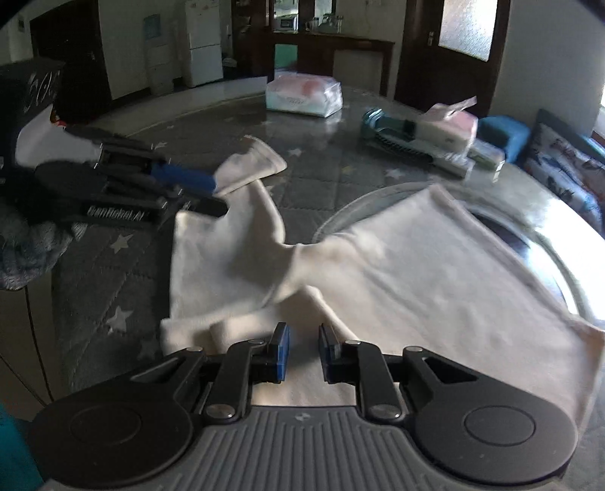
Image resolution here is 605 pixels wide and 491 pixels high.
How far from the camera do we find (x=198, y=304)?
19.4 centimetres

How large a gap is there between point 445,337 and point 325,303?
0.096m

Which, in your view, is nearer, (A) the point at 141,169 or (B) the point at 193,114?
(A) the point at 141,169

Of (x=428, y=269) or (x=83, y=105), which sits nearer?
(x=428, y=269)

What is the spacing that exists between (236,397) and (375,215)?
238 mm

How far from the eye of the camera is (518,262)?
0.234m

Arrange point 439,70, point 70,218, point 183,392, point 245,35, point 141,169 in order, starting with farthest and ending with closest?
point 245,35 > point 439,70 > point 141,169 > point 70,218 > point 183,392

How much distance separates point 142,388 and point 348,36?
99.77 inches

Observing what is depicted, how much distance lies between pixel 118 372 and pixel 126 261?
0.352 feet

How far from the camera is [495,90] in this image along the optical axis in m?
1.365

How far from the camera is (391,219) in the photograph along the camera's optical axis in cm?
26.6

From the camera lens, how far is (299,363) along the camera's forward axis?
0.519ft

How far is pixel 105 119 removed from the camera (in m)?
2.554

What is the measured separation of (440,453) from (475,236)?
27.8 centimetres

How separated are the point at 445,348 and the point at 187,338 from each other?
17.4cm

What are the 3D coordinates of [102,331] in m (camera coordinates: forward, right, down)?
(0.175, -0.157, 0.055)

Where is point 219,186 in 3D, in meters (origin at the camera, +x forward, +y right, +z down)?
(0.278, -0.087, -0.078)

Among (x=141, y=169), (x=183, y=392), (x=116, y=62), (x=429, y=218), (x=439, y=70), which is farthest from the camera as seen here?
(x=116, y=62)

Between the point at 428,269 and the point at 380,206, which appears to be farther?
the point at 380,206

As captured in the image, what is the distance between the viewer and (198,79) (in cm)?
312.7

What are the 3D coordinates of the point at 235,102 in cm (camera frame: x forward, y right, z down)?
(52.3, -14.3, -34.0)

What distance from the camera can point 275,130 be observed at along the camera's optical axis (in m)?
0.409

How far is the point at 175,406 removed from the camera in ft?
0.180
